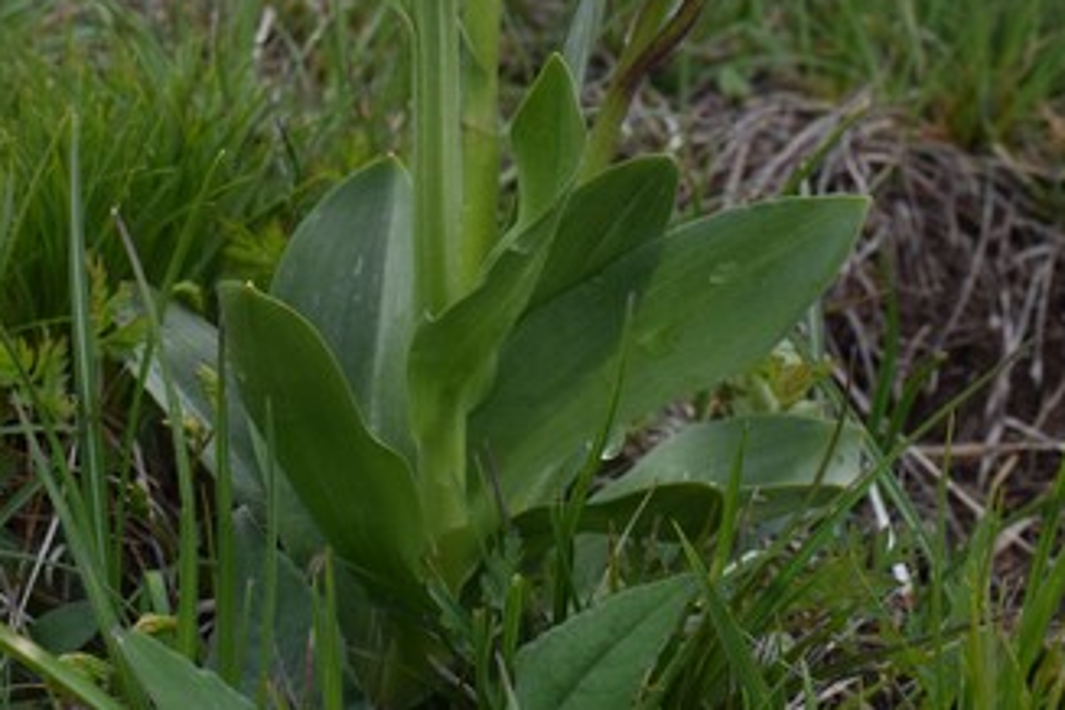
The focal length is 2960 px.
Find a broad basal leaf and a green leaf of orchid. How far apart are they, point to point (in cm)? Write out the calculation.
Broad basal leaf: pixel (529, 288), depth ≈ 42.0 cm
Green leaf of orchid: pixel (653, 333), depth ≈ 45.0 cm
Difference in the image plane ≈ 2.3 cm
Depth difference = 45.0 − 42.0 = 3.0 cm
Distance = √(difference in the image plane² + depth difference²) = √(2.3² + 3.0²) = 3.8 cm
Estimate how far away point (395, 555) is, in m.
0.428
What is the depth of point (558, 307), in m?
0.449
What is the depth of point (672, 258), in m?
0.452
